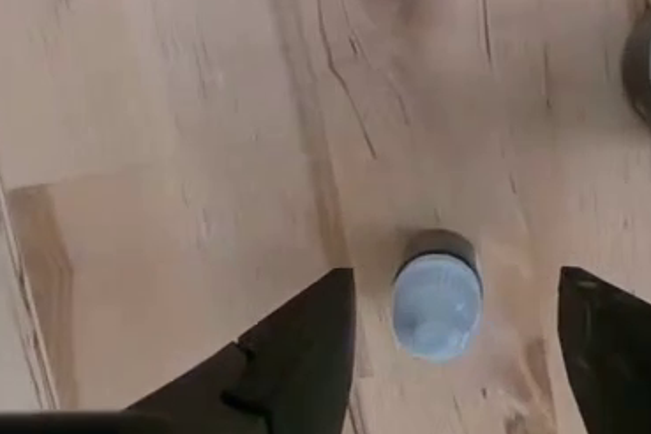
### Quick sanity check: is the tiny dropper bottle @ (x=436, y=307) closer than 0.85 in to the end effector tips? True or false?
True

